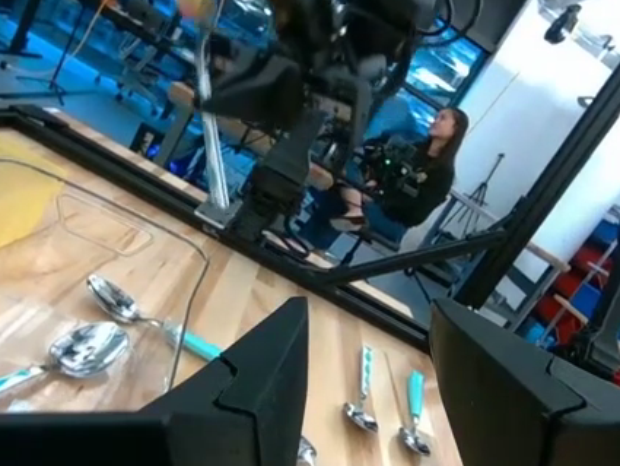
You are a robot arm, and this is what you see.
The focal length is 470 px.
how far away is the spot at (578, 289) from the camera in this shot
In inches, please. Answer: 148.8in
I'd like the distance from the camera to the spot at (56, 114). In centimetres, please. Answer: 76.3cm
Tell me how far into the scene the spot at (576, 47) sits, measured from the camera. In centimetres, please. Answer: 403.3cm
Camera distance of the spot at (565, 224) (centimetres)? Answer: 410.9cm
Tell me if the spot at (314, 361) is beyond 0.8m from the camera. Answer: no
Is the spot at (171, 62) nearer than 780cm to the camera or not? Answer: yes
